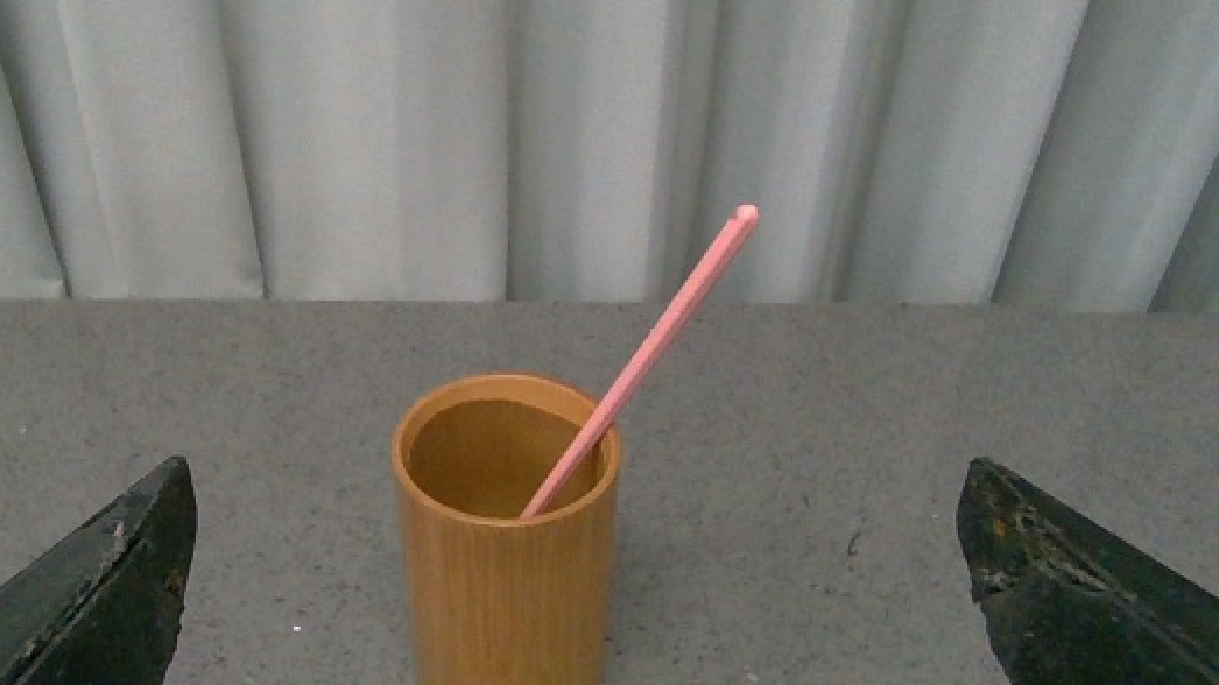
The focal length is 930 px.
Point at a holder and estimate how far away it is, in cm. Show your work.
Pixel: (506, 590)
Edges: (406, 565), (611, 565)
Apparent size = 611 - 406 = 205 px
Actual size ≈ 7.4 cm
Distance from the camera = focal length * actual size / apparent size = 930 * 7.4 / 205 = 33.6 cm
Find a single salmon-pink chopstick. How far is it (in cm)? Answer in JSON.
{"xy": [646, 359], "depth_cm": 31.8}
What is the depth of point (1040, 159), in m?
0.650
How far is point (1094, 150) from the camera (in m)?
0.645
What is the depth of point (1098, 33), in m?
0.604
